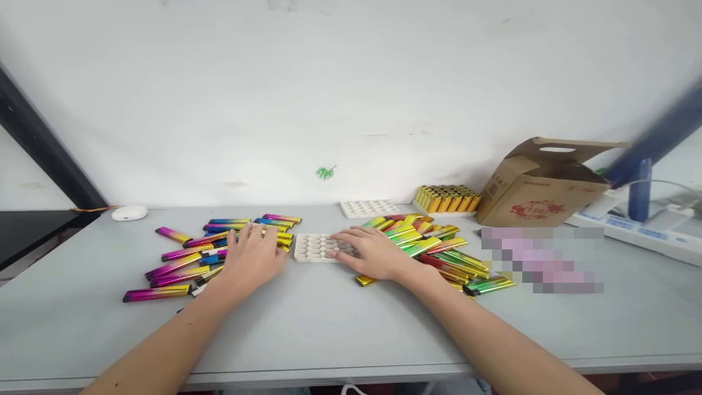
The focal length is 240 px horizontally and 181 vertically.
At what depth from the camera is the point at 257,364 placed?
0.222 m

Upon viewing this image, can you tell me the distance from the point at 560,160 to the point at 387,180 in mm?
296

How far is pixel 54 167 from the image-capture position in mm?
379

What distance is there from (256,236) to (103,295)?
9.14 inches

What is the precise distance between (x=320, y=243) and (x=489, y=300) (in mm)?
263

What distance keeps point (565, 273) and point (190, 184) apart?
70.8 cm

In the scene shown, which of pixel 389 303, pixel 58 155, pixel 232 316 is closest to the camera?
pixel 232 316

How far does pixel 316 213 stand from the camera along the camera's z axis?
52.6cm

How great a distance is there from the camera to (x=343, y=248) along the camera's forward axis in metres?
0.417

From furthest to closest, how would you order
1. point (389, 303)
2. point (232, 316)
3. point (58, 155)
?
point (58, 155)
point (389, 303)
point (232, 316)

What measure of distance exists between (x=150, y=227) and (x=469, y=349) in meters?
0.553

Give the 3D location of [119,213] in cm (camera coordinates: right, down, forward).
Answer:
(-48.0, 4.1, 42.8)

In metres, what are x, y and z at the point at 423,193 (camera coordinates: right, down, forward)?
(0.155, -0.010, 0.575)

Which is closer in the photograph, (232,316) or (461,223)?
(232,316)

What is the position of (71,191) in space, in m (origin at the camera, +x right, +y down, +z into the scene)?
(-0.572, -0.021, 0.409)

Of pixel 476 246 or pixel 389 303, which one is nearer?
pixel 389 303

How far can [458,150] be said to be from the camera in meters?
0.541

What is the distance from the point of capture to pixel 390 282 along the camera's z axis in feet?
1.152

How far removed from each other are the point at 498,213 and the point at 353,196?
288 mm

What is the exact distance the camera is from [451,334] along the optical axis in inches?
10.86

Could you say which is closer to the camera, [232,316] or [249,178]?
[232,316]

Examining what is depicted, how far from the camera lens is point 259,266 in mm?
292

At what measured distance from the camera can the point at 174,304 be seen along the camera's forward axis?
0.270m
